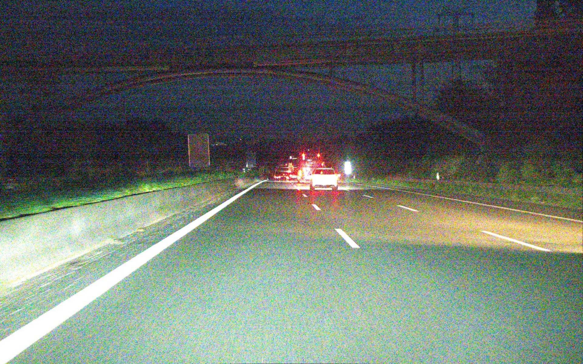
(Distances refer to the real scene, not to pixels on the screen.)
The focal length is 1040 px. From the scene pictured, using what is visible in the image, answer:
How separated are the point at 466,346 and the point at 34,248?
24.0ft

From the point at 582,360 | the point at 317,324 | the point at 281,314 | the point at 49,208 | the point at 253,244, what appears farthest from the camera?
the point at 253,244

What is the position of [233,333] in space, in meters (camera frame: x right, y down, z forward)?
(-0.51, 1.42, 9.60)

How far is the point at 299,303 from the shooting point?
11510 millimetres

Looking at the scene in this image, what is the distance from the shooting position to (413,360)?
8.22 metres

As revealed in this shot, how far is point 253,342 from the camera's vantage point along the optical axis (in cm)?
902

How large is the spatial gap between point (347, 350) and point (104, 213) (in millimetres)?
11803

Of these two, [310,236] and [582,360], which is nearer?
[582,360]

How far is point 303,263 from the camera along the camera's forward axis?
1637 centimetres

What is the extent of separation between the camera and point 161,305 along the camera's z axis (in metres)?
11.2

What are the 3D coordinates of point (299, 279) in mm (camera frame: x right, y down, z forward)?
(132, 1355, 14056)

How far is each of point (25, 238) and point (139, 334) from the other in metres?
4.98

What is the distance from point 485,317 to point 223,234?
41.8 ft

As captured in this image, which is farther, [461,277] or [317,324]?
[461,277]

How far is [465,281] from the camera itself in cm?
1395

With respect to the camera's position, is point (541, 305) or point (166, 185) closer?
point (541, 305)

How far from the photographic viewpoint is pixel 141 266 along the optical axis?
613 inches

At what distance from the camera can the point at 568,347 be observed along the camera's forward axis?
8934mm

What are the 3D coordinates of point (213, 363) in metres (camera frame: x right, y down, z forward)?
(-0.60, 1.44, 8.12)

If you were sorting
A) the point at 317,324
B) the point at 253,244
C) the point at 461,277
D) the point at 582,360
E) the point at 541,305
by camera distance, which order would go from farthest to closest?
1. the point at 253,244
2. the point at 461,277
3. the point at 541,305
4. the point at 317,324
5. the point at 582,360

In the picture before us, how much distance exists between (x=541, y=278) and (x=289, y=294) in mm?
4126

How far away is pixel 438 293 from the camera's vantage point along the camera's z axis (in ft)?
41.2

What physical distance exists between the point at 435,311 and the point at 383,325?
1224 millimetres
